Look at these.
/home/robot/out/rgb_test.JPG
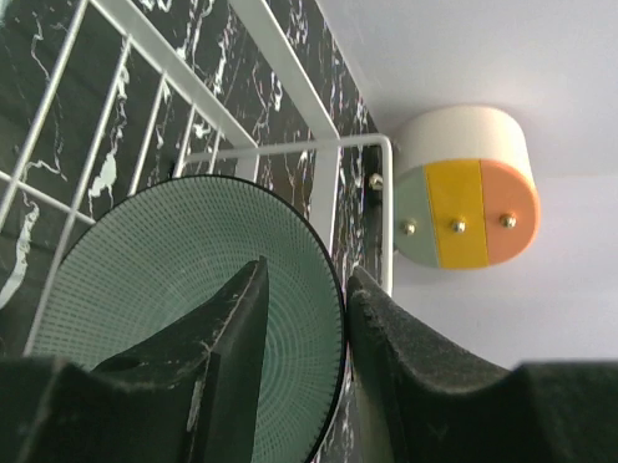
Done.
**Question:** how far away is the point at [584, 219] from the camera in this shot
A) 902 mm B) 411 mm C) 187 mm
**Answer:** A)

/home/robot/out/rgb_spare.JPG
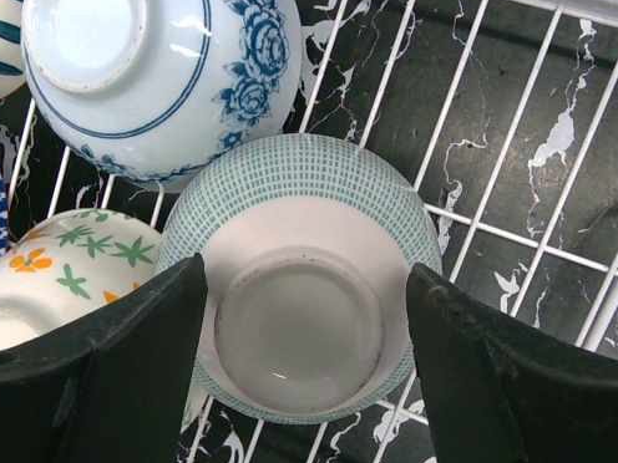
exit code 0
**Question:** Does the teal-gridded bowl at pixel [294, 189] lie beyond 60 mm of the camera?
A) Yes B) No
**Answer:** A)

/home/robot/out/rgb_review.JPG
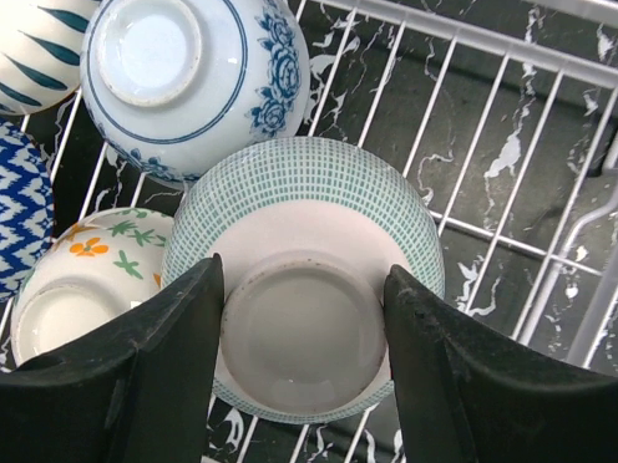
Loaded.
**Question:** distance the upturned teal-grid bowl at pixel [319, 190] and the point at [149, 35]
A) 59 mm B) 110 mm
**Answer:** B)

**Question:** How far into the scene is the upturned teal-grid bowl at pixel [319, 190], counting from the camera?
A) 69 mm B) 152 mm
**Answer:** B)

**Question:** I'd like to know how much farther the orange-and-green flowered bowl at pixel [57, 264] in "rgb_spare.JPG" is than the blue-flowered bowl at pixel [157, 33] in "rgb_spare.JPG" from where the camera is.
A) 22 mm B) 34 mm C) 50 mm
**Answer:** B)

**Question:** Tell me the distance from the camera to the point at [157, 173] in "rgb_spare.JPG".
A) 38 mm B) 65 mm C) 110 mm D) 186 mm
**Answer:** D)

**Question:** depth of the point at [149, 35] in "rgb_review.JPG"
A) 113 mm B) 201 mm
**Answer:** B)

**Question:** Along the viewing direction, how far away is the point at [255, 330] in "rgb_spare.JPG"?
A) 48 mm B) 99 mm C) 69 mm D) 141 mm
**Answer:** D)

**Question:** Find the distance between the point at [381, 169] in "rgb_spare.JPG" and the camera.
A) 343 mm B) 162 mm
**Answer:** B)

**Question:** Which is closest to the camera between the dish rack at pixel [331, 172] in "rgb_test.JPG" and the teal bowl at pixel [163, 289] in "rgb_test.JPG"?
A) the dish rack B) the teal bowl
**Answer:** B)

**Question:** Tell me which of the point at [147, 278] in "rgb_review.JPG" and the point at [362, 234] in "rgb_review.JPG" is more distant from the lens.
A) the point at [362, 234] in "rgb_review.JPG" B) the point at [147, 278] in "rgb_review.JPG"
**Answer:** B)

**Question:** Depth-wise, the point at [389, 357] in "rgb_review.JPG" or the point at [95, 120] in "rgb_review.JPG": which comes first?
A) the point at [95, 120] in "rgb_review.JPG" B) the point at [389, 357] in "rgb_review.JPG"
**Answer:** B)

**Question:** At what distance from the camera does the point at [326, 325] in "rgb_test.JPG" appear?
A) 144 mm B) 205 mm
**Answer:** A)

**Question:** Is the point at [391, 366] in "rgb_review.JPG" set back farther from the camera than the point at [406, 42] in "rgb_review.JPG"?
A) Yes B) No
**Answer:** B)

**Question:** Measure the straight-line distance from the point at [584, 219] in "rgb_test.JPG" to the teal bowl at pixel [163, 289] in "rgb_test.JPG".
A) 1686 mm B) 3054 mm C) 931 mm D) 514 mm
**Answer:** C)

